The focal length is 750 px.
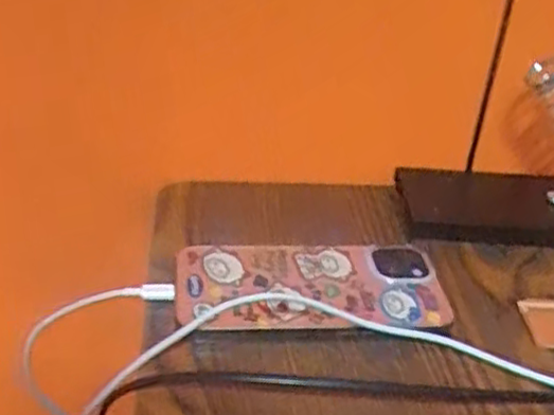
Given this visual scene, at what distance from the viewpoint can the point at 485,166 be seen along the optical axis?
0.49 metres

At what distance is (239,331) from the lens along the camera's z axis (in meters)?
0.37

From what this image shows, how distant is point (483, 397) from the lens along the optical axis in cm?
34.9

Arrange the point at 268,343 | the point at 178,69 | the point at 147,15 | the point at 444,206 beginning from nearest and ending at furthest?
the point at 147,15
the point at 178,69
the point at 268,343
the point at 444,206

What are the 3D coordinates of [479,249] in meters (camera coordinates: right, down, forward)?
(0.115, 0.024, 0.431)

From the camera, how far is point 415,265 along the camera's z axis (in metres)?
0.41

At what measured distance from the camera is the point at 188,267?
1.291 ft

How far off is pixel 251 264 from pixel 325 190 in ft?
0.32

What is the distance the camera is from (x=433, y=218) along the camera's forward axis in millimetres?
434

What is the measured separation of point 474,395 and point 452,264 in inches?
3.50

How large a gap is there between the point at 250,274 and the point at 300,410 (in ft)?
0.28

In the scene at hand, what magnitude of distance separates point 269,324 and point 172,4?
0.18 metres

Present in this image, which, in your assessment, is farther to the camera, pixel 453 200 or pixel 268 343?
pixel 453 200

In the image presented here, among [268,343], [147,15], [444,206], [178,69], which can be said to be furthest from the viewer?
[444,206]

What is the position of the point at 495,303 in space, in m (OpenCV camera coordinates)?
(0.115, 0.051, 0.403)

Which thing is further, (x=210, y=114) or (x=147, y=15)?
(x=210, y=114)

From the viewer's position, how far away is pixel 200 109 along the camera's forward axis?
38.9 cm

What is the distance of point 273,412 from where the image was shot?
333 mm

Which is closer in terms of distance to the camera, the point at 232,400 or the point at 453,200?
the point at 232,400

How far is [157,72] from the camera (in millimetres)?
314

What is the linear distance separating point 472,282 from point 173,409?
175mm

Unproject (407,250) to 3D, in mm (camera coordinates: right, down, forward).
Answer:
(71, 23, 414)

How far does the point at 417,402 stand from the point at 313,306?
66 mm
